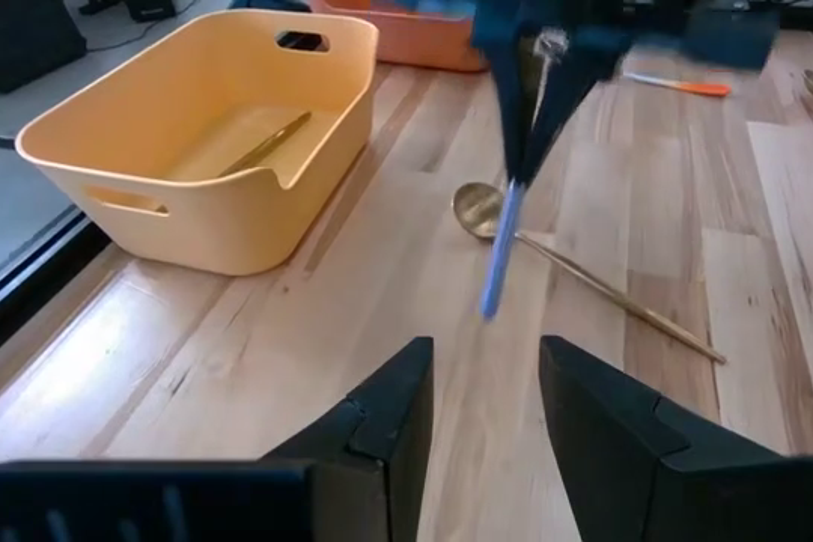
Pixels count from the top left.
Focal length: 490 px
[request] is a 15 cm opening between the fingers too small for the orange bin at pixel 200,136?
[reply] Yes.
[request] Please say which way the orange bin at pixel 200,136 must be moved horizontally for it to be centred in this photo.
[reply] right
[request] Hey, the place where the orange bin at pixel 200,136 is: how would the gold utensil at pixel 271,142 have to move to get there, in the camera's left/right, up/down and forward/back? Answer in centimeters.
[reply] 5.5 left, 0.5 up, 0.1 forward
